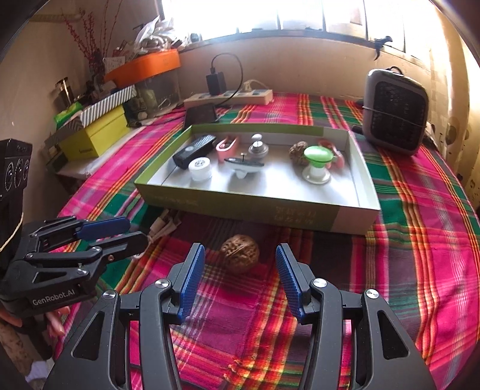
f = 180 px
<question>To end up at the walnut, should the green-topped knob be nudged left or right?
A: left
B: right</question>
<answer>A</answer>
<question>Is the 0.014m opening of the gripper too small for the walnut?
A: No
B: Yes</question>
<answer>B</answer>
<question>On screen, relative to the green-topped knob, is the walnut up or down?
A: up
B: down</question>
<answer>B</answer>
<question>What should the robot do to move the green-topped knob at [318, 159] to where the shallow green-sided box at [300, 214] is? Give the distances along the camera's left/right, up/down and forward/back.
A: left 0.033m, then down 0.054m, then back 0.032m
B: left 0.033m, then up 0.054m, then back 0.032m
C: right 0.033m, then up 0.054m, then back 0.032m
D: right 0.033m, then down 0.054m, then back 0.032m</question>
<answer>A</answer>
